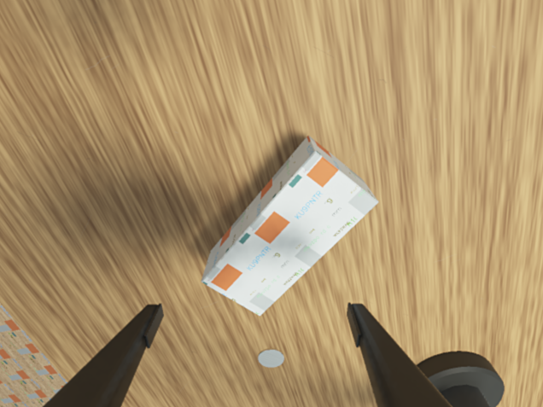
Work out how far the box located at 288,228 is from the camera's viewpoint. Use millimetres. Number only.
197
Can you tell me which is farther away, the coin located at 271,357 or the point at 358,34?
coin located at 271,357
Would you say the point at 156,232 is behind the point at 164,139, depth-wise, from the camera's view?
yes
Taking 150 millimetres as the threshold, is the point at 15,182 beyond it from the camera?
yes
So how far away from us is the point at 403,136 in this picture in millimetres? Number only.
211
